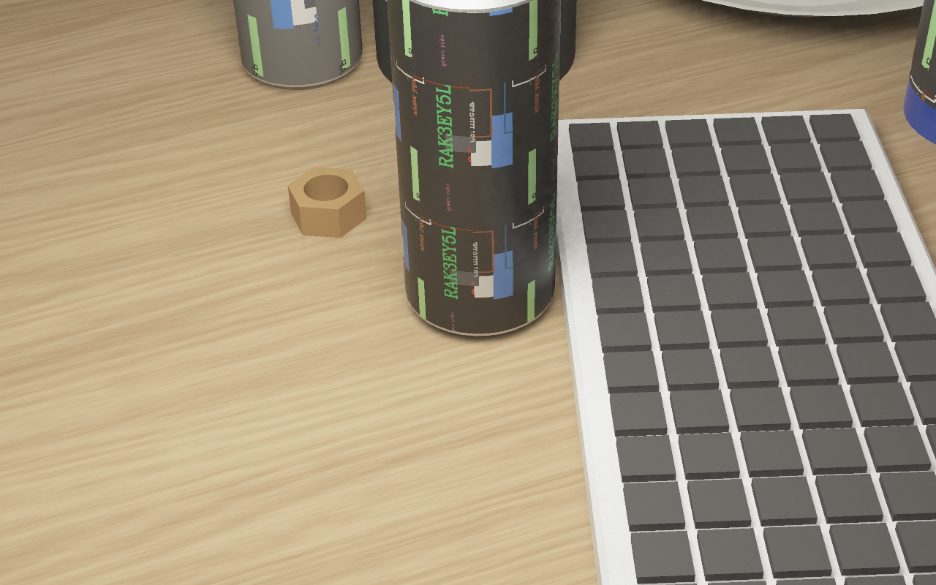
### From where the camera stands, is pixel (529,539) or the nut at (327,202) closer?
(A) pixel (529,539)
(B) the nut at (327,202)
A

### Find the depth of pixel (561,102).
(A) 2879 mm
(B) 626 mm
(C) 292 mm
(D) 1342 mm
B

### Distance of pixel (572,193) from the lens?
(A) 364 mm
(B) 240 mm
(C) 553 mm
C

